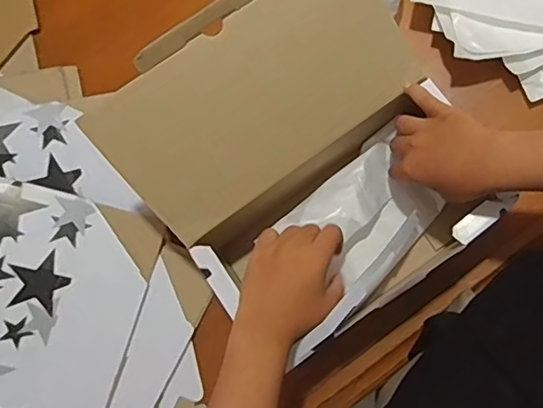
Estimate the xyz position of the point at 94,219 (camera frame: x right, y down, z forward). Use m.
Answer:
(-0.185, 0.016, 0.610)

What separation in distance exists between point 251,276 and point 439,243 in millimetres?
215

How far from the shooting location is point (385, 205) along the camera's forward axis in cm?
55.5

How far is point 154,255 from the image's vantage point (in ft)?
2.005

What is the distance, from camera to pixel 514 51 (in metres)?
0.526

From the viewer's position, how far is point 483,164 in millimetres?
407

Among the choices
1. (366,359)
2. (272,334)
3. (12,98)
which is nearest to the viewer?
(272,334)

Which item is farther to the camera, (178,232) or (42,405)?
(42,405)

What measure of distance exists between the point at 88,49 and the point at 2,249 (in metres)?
0.256

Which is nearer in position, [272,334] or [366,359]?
[272,334]

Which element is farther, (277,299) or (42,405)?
(42,405)

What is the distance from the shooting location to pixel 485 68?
1.816 feet

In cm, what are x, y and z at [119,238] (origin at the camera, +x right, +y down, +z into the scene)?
(-15.9, 3.6, 61.1)

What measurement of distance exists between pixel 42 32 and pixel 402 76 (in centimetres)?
46.5

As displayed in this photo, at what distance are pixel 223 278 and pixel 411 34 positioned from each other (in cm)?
35.2

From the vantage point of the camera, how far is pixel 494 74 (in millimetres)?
555

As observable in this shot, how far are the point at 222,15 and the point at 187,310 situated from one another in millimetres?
322

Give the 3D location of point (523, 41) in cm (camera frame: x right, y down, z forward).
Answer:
(27.5, -17.8, 52.6)

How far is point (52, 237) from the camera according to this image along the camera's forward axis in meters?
0.604

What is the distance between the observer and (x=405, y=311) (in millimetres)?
559

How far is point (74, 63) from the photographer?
0.680 m

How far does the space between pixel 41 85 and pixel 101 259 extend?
0.220 metres

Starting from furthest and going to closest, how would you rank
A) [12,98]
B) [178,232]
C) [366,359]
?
[12,98], [366,359], [178,232]
